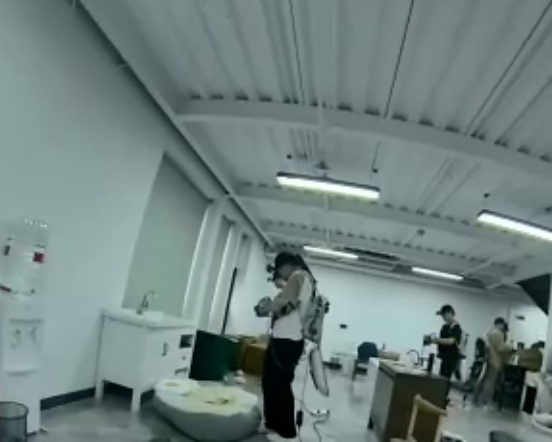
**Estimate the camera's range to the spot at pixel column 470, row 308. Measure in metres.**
4.30 m

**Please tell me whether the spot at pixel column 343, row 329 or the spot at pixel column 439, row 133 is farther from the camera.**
the spot at pixel column 343, row 329

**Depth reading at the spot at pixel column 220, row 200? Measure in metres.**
4.63 m

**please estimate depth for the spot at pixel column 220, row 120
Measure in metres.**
2.85 m

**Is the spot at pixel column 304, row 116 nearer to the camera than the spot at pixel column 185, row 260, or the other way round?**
the spot at pixel column 304, row 116

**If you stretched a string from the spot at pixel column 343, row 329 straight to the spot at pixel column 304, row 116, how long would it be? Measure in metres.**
3.45 m

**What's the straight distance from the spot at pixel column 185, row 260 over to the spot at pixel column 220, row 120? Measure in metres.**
2.09 m

